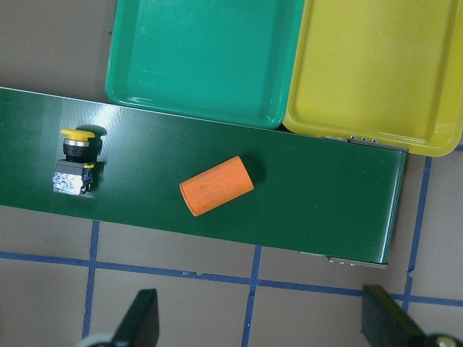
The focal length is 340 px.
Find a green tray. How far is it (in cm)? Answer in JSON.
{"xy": [206, 59], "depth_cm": 48.4}
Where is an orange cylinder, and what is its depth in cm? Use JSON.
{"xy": [224, 182], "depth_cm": 39.6}
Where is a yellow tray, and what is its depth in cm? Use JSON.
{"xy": [378, 71], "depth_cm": 49.1}
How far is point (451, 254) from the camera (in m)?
0.52
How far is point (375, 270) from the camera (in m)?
0.51
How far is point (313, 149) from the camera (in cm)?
43.0
